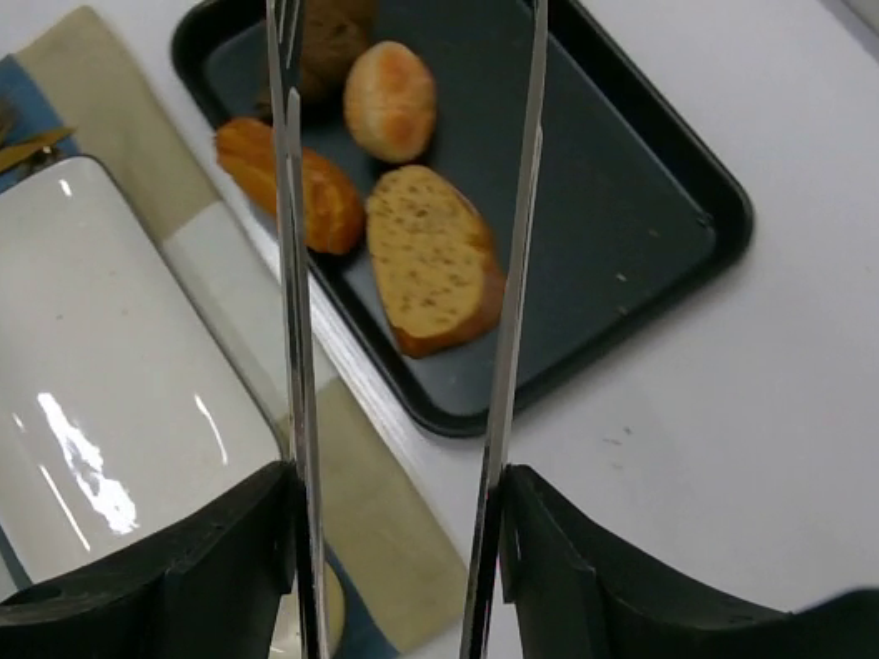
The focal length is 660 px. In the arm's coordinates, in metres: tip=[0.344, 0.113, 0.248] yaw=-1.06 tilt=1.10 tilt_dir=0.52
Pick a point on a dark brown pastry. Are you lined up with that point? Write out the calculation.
Dark brown pastry: at (337, 25)
Where the gripper would land if lowered straight down: (422, 519)
Gap right in the picture ≈ -0.052 m
Gap up in the picture ≈ 0.287 m
Picture right, in the arm's axes = (cos(yaw), sin(yaw)) = (cos(-1.06), sin(-1.06)) = (0.489, -0.872)
Picture up, in the arm's axes = (-sin(yaw), cos(yaw)) = (0.872, 0.489)
Move = gap right * picture right + gap up * picture up = -0.052 * (0.489, -0.872) + 0.287 * (0.872, 0.489) = (0.225, 0.186) m
Goal = tip + move = (0.344, 0.113) + (0.225, 0.186) = (0.569, 0.299) m
Distance to move = sqrt(0.225^2 + 0.186^2) = 0.292 m
Lined up (within 0.02 m)? 0.292 >= 0.02, so no
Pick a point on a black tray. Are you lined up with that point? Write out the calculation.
Black tray: at (640, 215)
Where the gripper would land if lowered straight down: (422, 519)
Gap right in the picture ≈ 0.134 m
Gap up in the picture ≈ 0.188 m
Picture right, in the arm's axes = (cos(yaw), sin(yaw)) = (cos(-1.06), sin(-1.06)) = (0.489, -0.872)
Picture up, in the arm's axes = (-sin(yaw), cos(yaw)) = (0.872, 0.489)
Move = gap right * picture right + gap up * picture up = 0.134 * (0.489, -0.872) + 0.188 * (0.872, 0.489) = (0.229, -0.025) m
Goal = tip + move = (0.344, 0.113) + (0.229, -0.025) = (0.573, 0.088) m
Distance to move = sqrt(0.229^2 + (-0.025)^2) = 0.230 m
Lined up (within 0.02 m)? 0.230 >= 0.02, so no
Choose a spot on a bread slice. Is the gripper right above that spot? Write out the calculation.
Bread slice: at (440, 282)
Where the gripper would land if lowered straight down: (422, 519)
Gap right in the picture ≈ 0.010 m
Gap up in the picture ≈ 0.136 m
Picture right, in the arm's axes = (cos(yaw), sin(yaw)) = (cos(-1.06), sin(-1.06)) = (0.489, -0.872)
Picture up, in the arm's axes = (-sin(yaw), cos(yaw)) = (0.872, 0.489)
Move = gap right * picture right + gap up * picture up = 0.010 * (0.489, -0.872) + 0.136 * (0.872, 0.489) = (0.123, 0.058) m
Goal = tip + move = (0.344, 0.113) + (0.123, 0.058) = (0.467, 0.171) m
Distance to move = sqrt(0.123^2 + 0.058^2) = 0.136 m
Lined up (within 0.02 m)? 0.136 >= 0.02, so no
